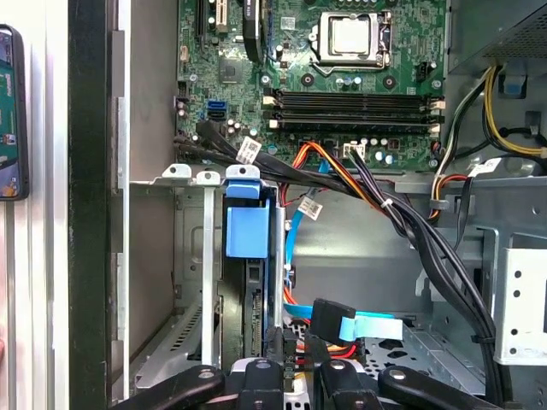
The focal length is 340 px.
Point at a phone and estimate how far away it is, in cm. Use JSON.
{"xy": [14, 151], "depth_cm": 32.1}
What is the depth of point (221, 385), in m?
0.10
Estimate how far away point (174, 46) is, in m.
0.30
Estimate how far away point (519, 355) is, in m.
0.17
